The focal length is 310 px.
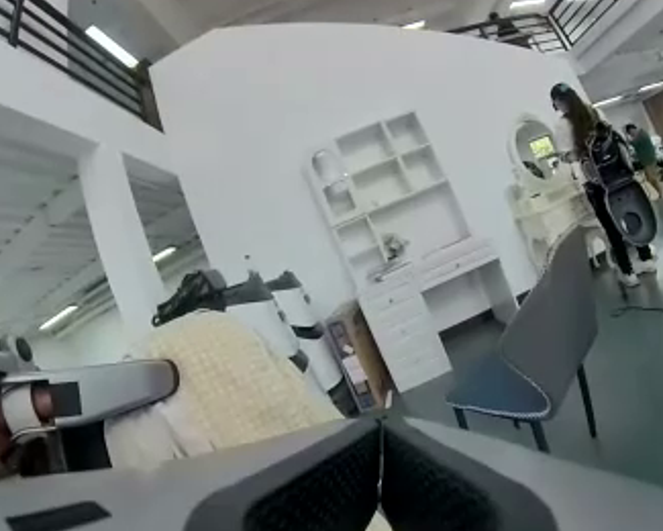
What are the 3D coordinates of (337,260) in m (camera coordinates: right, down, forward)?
(0.047, -0.040, 2.456)

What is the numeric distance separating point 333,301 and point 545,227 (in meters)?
1.741

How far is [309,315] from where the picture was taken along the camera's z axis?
6.714 feet

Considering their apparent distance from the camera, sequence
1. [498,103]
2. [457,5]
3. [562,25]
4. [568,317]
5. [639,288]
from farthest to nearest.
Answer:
[457,5] → [562,25] → [498,103] → [639,288] → [568,317]

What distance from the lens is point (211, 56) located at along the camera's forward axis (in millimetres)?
2574

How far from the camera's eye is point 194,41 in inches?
102.11

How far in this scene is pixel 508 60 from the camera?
227.3cm

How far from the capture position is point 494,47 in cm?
228.7

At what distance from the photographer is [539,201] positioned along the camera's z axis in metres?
2.112

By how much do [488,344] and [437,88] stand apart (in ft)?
7.145

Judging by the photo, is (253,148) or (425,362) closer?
(425,362)

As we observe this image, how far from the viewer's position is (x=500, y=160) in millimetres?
2318

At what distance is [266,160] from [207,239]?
0.835 meters

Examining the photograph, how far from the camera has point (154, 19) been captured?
132.22 inches

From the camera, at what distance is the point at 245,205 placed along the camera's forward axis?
2547 mm

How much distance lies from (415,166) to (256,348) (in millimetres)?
2473

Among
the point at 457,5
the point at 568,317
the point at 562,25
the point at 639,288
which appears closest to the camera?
the point at 568,317

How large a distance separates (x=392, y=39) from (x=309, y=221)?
6.039 ft

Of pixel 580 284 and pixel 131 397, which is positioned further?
pixel 580 284

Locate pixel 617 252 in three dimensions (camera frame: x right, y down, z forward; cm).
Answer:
(197.8, -9.4, 159.7)

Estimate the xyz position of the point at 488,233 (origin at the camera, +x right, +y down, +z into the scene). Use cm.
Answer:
(130.3, -26.8, 234.3)

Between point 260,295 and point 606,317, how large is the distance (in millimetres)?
2039
